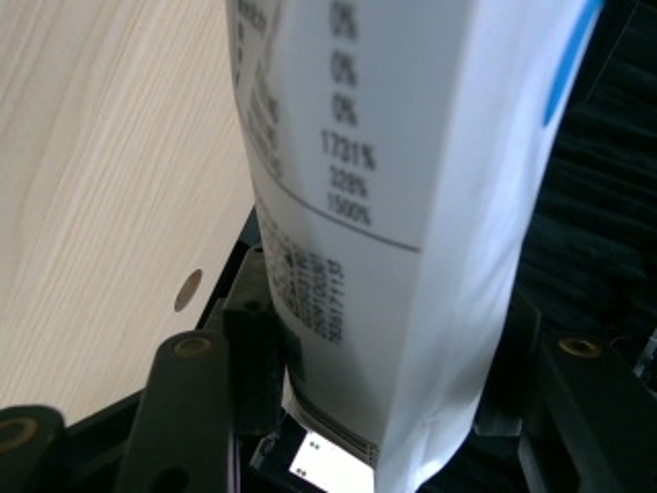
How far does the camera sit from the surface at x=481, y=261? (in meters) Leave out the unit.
0.058
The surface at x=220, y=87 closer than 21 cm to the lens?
No.
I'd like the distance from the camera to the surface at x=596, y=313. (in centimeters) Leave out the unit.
188.4
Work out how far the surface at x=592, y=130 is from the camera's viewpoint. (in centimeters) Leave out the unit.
184.2
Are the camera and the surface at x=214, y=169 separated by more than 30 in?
No.
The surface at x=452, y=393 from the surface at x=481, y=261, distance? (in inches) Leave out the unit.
1.1
